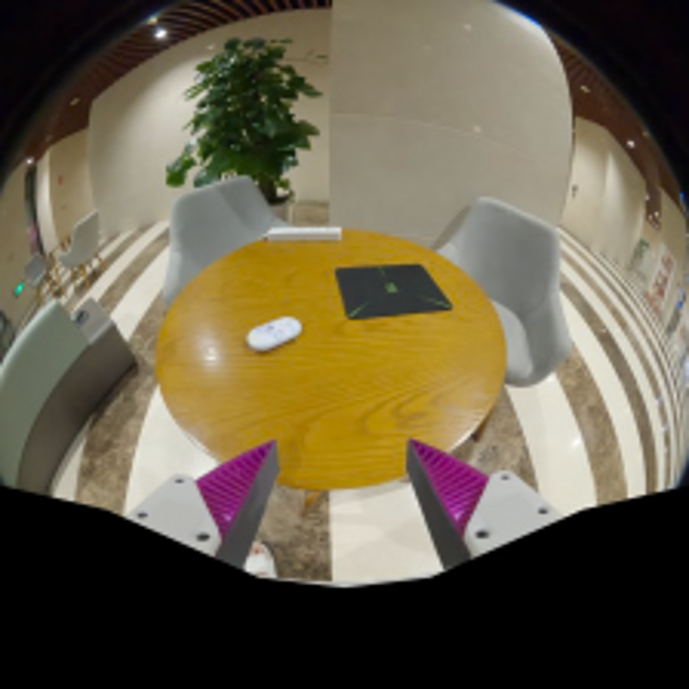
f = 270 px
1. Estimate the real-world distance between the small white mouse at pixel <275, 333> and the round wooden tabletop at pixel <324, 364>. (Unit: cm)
about 10.8 cm
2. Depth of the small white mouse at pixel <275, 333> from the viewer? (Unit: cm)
about 48.4 cm
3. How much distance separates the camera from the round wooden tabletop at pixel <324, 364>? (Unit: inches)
about 18.4 in
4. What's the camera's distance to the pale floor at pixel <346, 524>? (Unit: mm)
about 896 mm
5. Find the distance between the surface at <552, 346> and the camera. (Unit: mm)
about 783 mm
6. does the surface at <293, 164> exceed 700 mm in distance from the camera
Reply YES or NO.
YES
